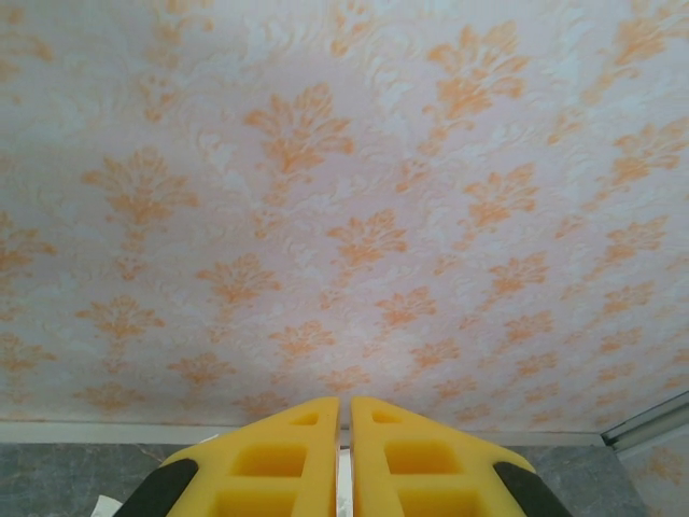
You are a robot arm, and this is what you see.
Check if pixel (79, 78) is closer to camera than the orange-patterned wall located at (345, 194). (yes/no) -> Yes.
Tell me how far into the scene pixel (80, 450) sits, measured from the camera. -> 380 millimeters.
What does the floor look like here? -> Grey, marble-like floor
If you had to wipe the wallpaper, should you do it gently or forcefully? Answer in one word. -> Gently
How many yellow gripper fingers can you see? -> I can see two yellow gripper fingers.
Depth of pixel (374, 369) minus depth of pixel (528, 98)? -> 201 millimeters.
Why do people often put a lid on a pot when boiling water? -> A lid keeps the heat in, so the water boils faster.
